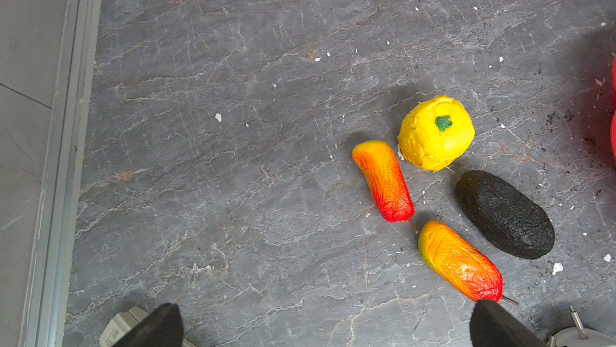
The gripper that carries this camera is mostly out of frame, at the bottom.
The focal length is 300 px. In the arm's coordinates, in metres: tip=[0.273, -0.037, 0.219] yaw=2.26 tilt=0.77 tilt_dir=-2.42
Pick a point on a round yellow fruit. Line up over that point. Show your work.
Round yellow fruit: pixel (437, 130)
Where the gripper would land: (330, 278)
Error right in the picture ≈ 0.095 m
Error up in the picture ≈ 0.116 m
Picture right, in the arm's axes = (cos(yaw), sin(yaw)) = (cos(2.26), sin(2.26)) = (-0.636, 0.772)
Picture up, in the arm's axes = (-sin(yaw), cos(yaw)) = (-0.772, -0.636)
Move = error right × picture right + error up × picture up = 0.095 × (-0.636, 0.772) + 0.116 × (-0.772, -0.636) = (-0.150, 0.000) m
Goal = tip + move = (0.273, -0.037) + (-0.150, 0.000) = (0.123, -0.037) m
Distance to move = √((-0.150)² + 0.000²) = 0.150 m
Lined up before moving (within 0.02 m)? 0.150 ≥ 0.02, so no
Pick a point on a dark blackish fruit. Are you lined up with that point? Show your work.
Dark blackish fruit: pixel (514, 223)
Where the gripper would land: (330, 278)
Error right in the picture ≈ 0.163 m
Error up in the picture ≈ 0.043 m
Picture right, in the arm's axes = (cos(yaw), sin(yaw)) = (cos(2.26), sin(2.26)) = (-0.636, 0.772)
Picture up, in the arm's axes = (-sin(yaw), cos(yaw)) = (-0.772, -0.636)
Move = error right × picture right + error up × picture up = 0.163 × (-0.636, 0.772) + 0.043 × (-0.772, -0.636) = (-0.137, 0.098) m
Goal = tip + move = (0.273, -0.037) + (-0.137, 0.098) = (0.136, 0.061) m
Distance to move = √((-0.137)² + 0.098²) = 0.168 m
Lined up (within 0.02 m)? 0.168 ≥ 0.02, so no
